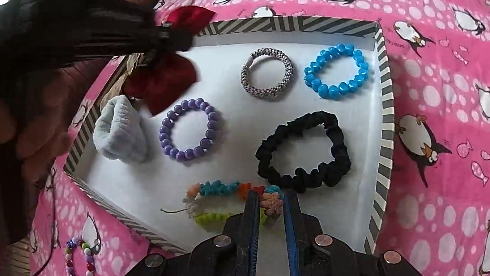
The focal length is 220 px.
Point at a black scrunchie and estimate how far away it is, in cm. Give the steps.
Position in the image: (328, 174)
Opposite edges: (258, 166), (344, 143)
Size in pixels = sqrt((344 - 258)**2 + (166 - 143)**2) = 89 px
Physical size ~ 6.3 cm
Depth = focal length * physical size / size in pixels = 220 * 6.3 / 89 = 15.6 cm
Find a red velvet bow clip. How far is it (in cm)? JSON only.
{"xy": [159, 82], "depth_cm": 14.7}
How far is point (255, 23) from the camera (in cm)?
22.0
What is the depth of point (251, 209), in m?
0.100
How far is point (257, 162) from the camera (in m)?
0.176
